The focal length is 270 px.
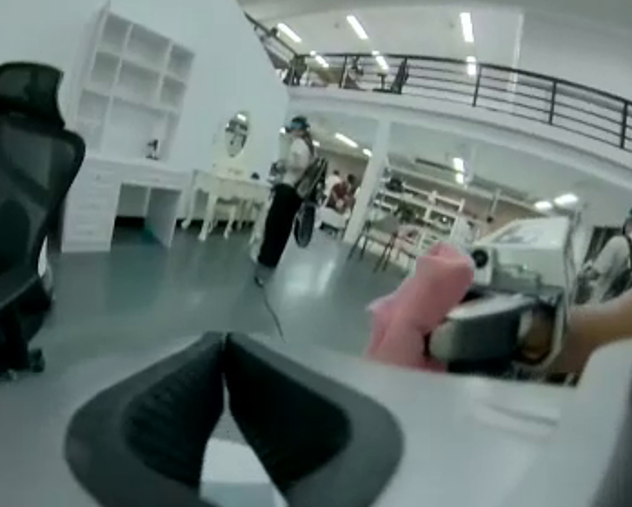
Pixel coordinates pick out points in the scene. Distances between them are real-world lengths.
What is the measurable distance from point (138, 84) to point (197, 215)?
5.766 ft

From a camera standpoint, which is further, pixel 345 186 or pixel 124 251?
pixel 345 186

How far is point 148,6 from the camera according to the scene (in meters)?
1.50

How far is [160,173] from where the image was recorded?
2026 millimetres

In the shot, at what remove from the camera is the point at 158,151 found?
233.8 cm

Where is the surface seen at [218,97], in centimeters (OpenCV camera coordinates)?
(-105.2, -182.7, 270.3)

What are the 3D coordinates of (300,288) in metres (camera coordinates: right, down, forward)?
(-0.153, 0.359, 2.929)

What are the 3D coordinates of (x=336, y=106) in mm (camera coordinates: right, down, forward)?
(565, -2929, 5199)

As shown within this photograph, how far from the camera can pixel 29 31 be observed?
33.02 inches

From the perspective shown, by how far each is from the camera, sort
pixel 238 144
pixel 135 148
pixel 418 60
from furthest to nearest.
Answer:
1. pixel 418 60
2. pixel 238 144
3. pixel 135 148

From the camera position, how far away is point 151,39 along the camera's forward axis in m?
1.68

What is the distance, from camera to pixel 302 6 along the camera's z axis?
15.111 ft

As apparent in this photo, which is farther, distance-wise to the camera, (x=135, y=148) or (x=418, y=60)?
(x=418, y=60)

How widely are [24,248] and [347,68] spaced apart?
6697mm

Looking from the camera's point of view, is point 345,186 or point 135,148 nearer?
point 135,148

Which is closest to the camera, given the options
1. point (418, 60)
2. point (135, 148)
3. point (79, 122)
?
point (79, 122)

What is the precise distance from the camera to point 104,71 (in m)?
1.48

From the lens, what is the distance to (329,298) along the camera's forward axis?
2.97 meters

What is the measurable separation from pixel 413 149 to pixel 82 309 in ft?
20.63

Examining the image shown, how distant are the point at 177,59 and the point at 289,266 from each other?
266.8 centimetres

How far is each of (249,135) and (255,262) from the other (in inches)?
71.28

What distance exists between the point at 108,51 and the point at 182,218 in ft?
6.82

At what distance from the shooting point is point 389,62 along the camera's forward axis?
16.964 ft
